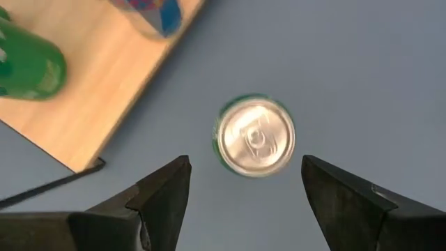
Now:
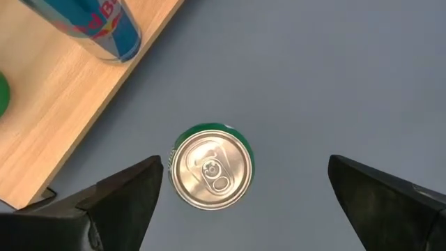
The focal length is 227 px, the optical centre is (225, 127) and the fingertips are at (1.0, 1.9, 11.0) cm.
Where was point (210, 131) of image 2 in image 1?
[254, 102]
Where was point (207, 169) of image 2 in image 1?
[252, 137]
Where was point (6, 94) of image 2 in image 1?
[63, 69]
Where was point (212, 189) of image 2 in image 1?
[256, 157]
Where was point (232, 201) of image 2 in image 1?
[275, 167]
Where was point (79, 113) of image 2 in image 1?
[125, 87]
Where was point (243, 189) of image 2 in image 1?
[286, 156]
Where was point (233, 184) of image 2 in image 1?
[276, 152]
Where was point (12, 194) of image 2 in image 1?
[71, 159]
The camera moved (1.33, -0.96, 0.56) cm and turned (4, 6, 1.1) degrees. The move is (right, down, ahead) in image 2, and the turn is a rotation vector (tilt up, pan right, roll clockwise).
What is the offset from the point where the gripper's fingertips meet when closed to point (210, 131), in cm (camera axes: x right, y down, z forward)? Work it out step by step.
In image 1: (254, 102)
Lens distortion: small
Corrected for the turn = (254, 102) rotated by (-4, -6, -1.1) degrees = (230, 118)
Shift in x = 230 − 210 = 20 px
Pixels from centre = 230 − 225 = 5 px
Depth = (focal length × move right − pixels from centre × move ahead) ÷ shift = (227 × 1.33 − 5 × 0.56) ÷ 20 = (301.91 − 2.8) ÷ 20 = 299.11 ÷ 20 = 15.0 cm
Right of the camera = (x − centre x) × depth ÷ focal length = (210 − 225) × 15.0 ÷ 227 = -1.0 cm
Down from the camera = (y − centre y) × depth ÷ focal length = (131 − 127) × 15.0 ÷ 227 = 0.3 cm
From the fingertips = (right, down, depth) − fingertips = (-1.0, 0.3, 15.0) − (1.0, 1.9, 11.0) = (-2.0, -1.6, 4.0) cm
Would the fingertips close on that exact spot? no
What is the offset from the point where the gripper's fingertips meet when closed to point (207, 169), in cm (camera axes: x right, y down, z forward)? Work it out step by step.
In image 1: (252, 137)
Lens distortion: small
Corrected for the turn = (252, 137) rotated by (-4, -6, -1.1) degrees = (229, 153)
Shift in x = 229 − 207 = 22 px
Pixels from centre = 229 − 225 = 4 px
Depth = (focal length × move right − pixels from centre × move ahead) ÷ shift = (227 × 1.33 − 4 × 0.56) ÷ 22 = (301.91 − 2.24) ÷ 22 = 299.67 ÷ 22 = 13.6 cm
Right of the camera = (x − centre x) × depth ÷ focal length = (207 − 225) × 13.6 ÷ 227 = -1.1 cm
Down from the camera = (y − centre y) × depth ÷ focal length = (169 − 127) × 13.6 ÷ 227 = 2.5 cm
From the fingertips = (right, down, depth) − fingertips = (-1.1, 2.5, 13.6) − (1.0, 1.9, 11.0) = (-2.1, 0.6, 2.6) cm
Would the fingertips close on that exact spot? no
